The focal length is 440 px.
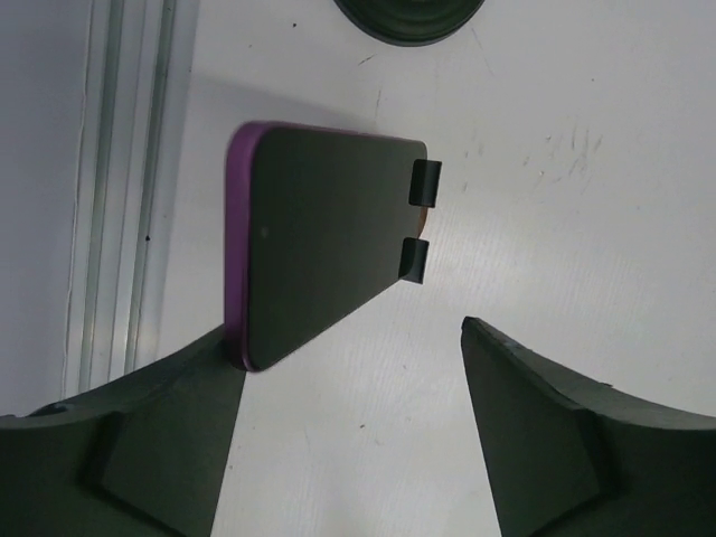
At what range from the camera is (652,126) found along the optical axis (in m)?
0.321

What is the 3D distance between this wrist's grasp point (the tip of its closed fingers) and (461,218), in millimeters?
191

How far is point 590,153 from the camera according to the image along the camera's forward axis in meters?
0.319

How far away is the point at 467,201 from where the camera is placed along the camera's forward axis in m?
0.313

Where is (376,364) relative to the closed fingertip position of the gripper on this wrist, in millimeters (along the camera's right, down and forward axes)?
(14, 50, 184)

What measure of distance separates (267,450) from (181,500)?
0.858 ft

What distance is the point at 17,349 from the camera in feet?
0.973

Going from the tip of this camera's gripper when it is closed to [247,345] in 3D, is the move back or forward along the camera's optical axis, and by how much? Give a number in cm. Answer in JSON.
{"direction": "back", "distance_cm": 2.9}

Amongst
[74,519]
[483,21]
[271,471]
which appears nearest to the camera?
[74,519]

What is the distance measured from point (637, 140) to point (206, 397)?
349mm

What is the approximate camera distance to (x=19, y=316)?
11.48 inches

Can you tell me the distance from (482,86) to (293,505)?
0.347 metres

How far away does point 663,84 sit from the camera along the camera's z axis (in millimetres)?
314

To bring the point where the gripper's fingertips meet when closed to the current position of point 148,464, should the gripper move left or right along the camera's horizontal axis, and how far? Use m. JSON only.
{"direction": "left", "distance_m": 0.037}

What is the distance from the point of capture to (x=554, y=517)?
79 millimetres

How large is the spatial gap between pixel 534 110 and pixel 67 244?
1.079 feet

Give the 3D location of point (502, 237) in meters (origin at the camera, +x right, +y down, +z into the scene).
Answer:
(0.105, -0.028, 0.324)

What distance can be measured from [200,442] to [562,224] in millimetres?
305

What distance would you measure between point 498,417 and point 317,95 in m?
0.237

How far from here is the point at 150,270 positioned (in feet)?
0.975

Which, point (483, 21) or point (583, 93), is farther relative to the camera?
point (583, 93)

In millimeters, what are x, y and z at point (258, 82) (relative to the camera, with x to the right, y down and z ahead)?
(-64, -122, 274)

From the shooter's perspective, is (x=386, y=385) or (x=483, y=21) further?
(x=386, y=385)

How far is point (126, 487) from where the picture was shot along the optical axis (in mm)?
72

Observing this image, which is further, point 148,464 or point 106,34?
point 106,34

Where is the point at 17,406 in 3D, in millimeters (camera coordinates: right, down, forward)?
(-242, 92, 306)

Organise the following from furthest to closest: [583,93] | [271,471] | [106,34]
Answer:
[271,471], [583,93], [106,34]
